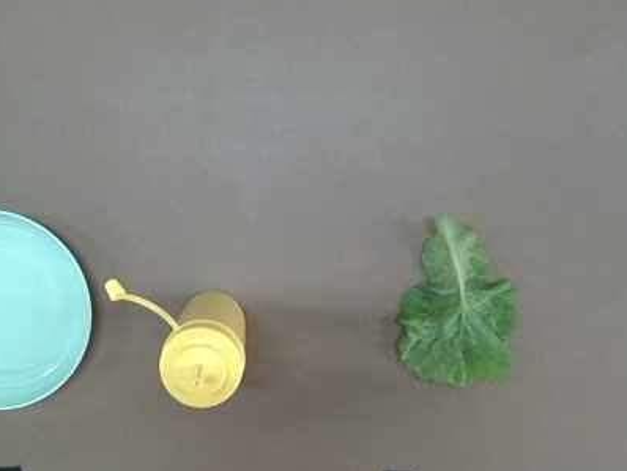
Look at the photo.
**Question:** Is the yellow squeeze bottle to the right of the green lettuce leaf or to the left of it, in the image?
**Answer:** left

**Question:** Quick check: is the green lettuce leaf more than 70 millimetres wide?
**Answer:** yes

